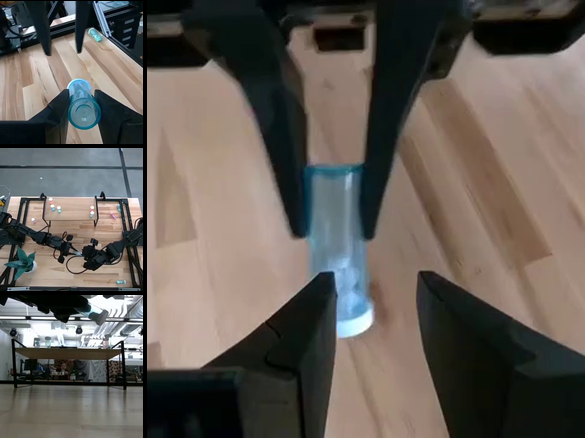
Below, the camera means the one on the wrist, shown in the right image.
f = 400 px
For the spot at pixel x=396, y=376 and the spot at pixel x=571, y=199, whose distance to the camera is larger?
spot at pixel x=571, y=199
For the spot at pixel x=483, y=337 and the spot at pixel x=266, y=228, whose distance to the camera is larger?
spot at pixel x=266, y=228
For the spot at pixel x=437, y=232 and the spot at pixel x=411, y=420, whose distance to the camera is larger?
spot at pixel x=437, y=232
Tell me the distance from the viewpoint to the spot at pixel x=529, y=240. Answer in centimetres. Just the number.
33.2
